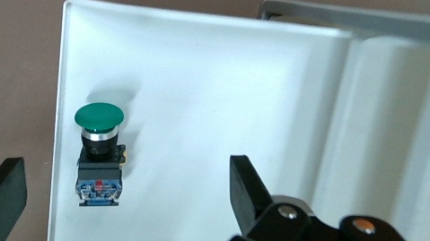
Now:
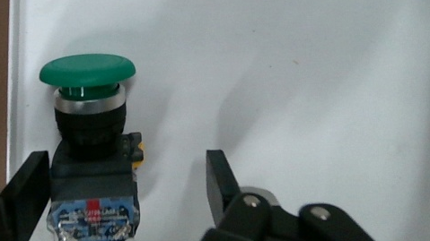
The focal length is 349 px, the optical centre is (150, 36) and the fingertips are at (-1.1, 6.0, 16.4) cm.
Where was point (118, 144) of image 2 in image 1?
[112, 153]
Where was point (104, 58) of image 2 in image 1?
[108, 111]
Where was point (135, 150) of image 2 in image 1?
[121, 156]
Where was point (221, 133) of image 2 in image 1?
[170, 147]
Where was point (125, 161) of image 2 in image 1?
[115, 163]
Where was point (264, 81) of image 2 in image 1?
[197, 119]
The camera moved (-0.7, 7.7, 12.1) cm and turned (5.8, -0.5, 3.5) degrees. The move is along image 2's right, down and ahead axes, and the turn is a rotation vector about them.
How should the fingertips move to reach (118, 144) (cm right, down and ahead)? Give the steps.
Same point in image 1: (112, 153)
Lens distortion: small
With the camera's turn undone = (112, 153) rotated by (-5.8, 0.5, -3.5) degrees = (122, 196)
Shift in y = 196 − 144 = 52 px
Pixels from centre = 196 − 36 = 160 px
Depth = (focal length × move down − pixels from centre × move ahead) ÷ shift = (349 × 7.7 − 160 × 12.1) ÷ 52 = (2687.3 − 1936) ÷ 52 = 751.3 ÷ 52 = 14.4 cm
Right of the camera = (x − centre x) × depth ÷ focal length = (118 − 150) × 14.4 ÷ 349 = -1.3 cm
Down from the camera = (y − centre y) × depth ÷ focal length = (144 − 36) × 14.4 ÷ 349 = 4.5 cm
From the fingertips = (right, down, depth) − fingertips = (-1.3, 4.5, 14.4) − (-1.1, 6.0, 16.4) = (-0.2, -1.5, -2.0) cm
If I closed now, would that point be between the fingertips? maybe
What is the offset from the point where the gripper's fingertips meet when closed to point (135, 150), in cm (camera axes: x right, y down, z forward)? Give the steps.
Same point in image 1: (121, 156)
Lens distortion: small
With the camera's turn undone = (121, 156) rotated by (-5.8, 0.5, -3.5) degrees = (132, 199)
Shift in y = 199 − 150 = 49 px
Pixels from centre = 199 − 36 = 163 px
Depth = (focal length × move down − pixels from centre × move ahead) ÷ shift = (349 × 7.7 − 163 × 12.1) ÷ 49 = (2687.3 − 1972.3) ÷ 49 = 715 ÷ 49 = 14.6 cm
Right of the camera = (x − centre x) × depth ÷ focal length = (135 − 150) × 14.6 ÷ 349 = -0.6 cm
Down from the camera = (y − centre y) × depth ÷ focal length = (150 − 36) × 14.6 ÷ 349 = 4.8 cm
From the fingertips = (right, down, depth) − fingertips = (-0.6, 4.8, 14.6) − (-1.1, 6.0, 16.4) = (0.5, -1.2, -1.8) cm
If I closed now, would that point be between the fingertips? maybe
